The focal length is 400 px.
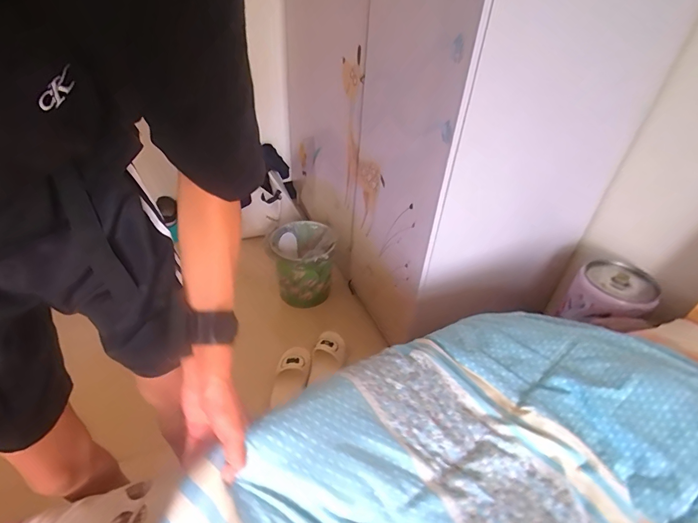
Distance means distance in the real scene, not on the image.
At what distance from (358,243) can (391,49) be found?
594mm

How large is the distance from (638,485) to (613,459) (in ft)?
0.12

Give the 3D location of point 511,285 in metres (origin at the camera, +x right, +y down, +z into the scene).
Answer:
(0.444, 0.067, 1.162)

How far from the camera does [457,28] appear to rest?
777 millimetres

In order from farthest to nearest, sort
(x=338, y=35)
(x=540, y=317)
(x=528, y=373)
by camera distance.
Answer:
1. (x=338, y=35)
2. (x=540, y=317)
3. (x=528, y=373)

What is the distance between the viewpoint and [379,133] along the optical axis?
108.5cm

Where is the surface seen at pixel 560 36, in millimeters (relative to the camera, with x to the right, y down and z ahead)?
(259, -281, 529)

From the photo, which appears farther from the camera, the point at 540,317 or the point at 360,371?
the point at 540,317

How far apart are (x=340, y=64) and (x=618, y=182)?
79.3cm

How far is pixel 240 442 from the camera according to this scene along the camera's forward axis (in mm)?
395

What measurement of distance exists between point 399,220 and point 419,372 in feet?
1.58

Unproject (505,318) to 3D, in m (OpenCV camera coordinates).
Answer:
(0.313, 0.116, 0.852)

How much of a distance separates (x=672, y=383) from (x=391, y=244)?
2.067 ft

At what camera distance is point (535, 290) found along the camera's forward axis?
110.7 cm

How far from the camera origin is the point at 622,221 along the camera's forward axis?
1081 millimetres

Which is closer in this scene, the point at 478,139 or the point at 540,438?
the point at 540,438

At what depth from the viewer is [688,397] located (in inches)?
25.62

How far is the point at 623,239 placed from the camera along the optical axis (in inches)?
44.38

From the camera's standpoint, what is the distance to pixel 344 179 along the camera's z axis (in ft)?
4.44

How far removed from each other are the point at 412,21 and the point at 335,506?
951 mm

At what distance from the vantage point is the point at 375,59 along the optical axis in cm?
103.4

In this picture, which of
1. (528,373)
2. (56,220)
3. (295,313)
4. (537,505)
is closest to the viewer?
(56,220)

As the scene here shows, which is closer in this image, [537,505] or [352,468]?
[352,468]
